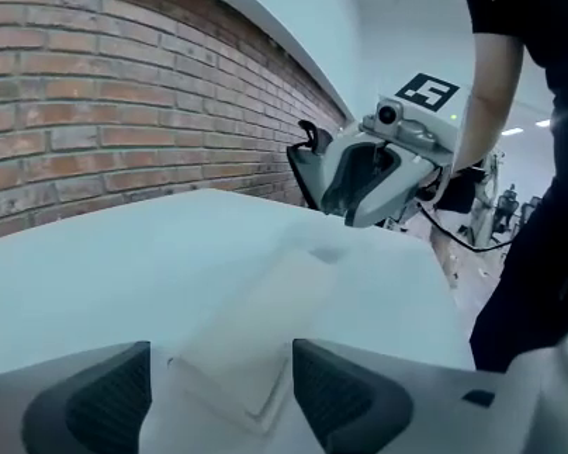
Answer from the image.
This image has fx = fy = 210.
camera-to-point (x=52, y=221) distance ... 11.6 in.
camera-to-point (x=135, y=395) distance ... 2.1 in.
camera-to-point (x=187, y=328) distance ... 5.4 in.
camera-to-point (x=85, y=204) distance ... 14.3 in.
